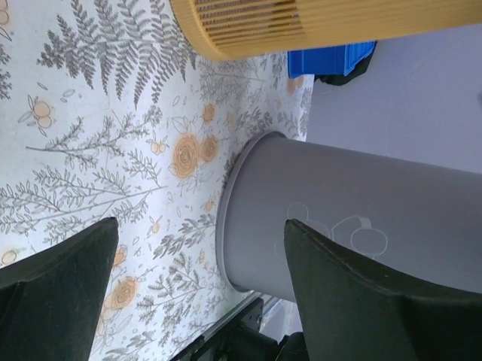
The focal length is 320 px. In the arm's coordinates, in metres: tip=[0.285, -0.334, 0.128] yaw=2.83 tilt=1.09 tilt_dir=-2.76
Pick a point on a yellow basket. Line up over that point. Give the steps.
Yellow basket: pixel (234, 29)
Where the gripper would land: (52, 184)
Offset right in the image ≈ 0.151 m
Offset up in the image ≈ 0.113 m
Image right, in the arm's axes = (cos(yaw), sin(yaw)) = (cos(2.83), sin(2.83)) = (-0.952, 0.307)
Image up, in the arm's axes = (-sin(yaw), cos(yaw)) = (-0.307, -0.952)
Move = offset right × image right + offset up × image up = 0.151 × (-0.952, 0.307) + 0.113 × (-0.307, -0.952) = (-0.178, -0.061) m
Target = tip + move = (0.285, -0.334) + (-0.178, -0.061) = (0.107, -0.395) m
Length of the move = √((-0.178)² + (-0.061)²) = 0.188 m
Already lined up (within 0.02 m)? 0.188 ≥ 0.02, so no
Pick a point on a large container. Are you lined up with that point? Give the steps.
Large container: pixel (419, 214)
Where the gripper would land: (52, 184)
Offset right in the image ≈ 0.239 m
Offset up in the image ≈ -0.051 m
Image right, in the arm's axes = (cos(yaw), sin(yaw)) = (cos(2.83), sin(2.83)) = (-0.952, 0.307)
Image up, in the arm's axes = (-sin(yaw), cos(yaw)) = (-0.307, -0.952)
Move = offset right × image right + offset up × image up = 0.239 × (-0.952, 0.307) + (-0.051) × (-0.307, -0.952) = (-0.212, 0.122) m
Target = tip + move = (0.285, -0.334) + (-0.212, 0.122) = (0.073, -0.212) m
Length of the move = √((-0.212)² + 0.122²) = 0.245 m
Lined up (within 0.02 m)? 0.245 ≥ 0.02, so no
